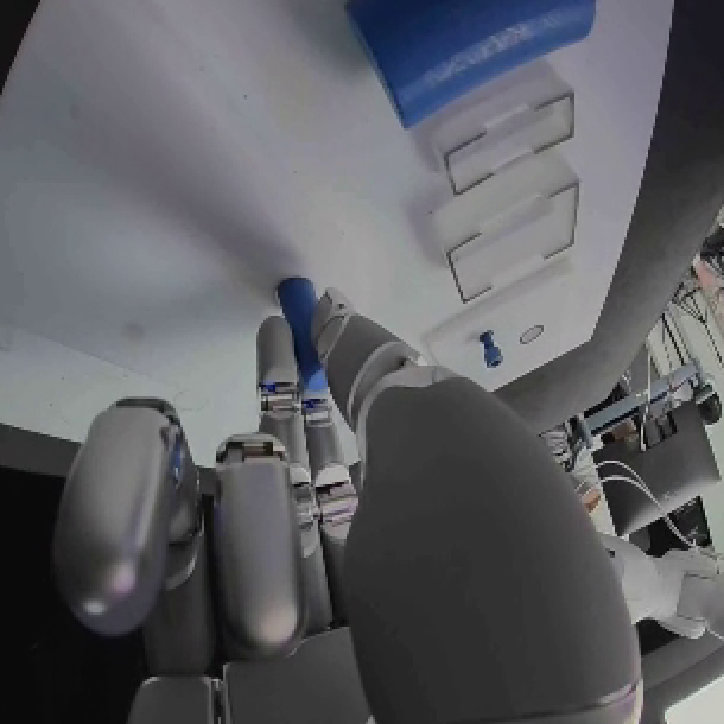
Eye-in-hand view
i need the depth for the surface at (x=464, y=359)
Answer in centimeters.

Looks like 24.9 cm.

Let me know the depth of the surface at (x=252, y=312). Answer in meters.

0.157 m, roughly.

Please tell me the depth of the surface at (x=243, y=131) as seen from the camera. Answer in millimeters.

The depth is 95 mm.

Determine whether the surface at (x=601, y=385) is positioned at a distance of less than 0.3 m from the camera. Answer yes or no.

no

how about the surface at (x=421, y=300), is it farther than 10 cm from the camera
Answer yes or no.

yes

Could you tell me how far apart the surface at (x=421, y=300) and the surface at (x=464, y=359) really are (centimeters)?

About 8.2 cm apart.

